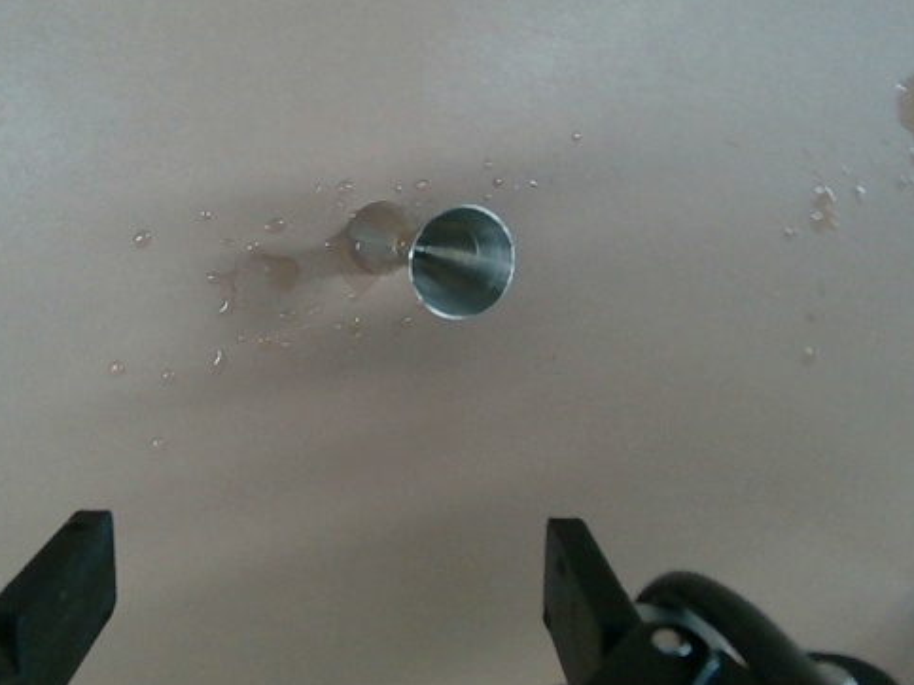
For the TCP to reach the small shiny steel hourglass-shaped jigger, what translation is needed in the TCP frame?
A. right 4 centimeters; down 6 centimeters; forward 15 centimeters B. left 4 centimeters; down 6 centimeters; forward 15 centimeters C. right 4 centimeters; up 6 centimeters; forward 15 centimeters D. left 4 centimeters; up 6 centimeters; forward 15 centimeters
C
